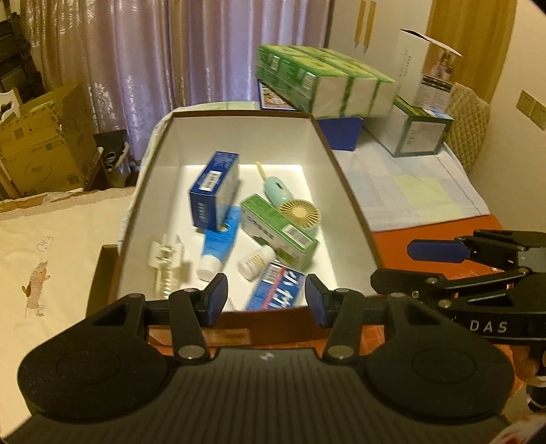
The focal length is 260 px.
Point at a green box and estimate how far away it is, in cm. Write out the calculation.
Pixel: (262, 222)
Edges: (267, 244), (287, 218)
Size in pixels = sqrt((287 - 267)**2 + (244 - 218)**2) = 33 px
Real size ~ 4.7 cm
Depth = focal length * real size / size in pixels = 260 * 4.7 / 33 = 37.0 cm
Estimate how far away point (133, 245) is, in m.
0.254
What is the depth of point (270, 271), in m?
0.319
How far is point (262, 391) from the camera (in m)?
0.047
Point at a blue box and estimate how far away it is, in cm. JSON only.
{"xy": [213, 191], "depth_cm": 34.1}
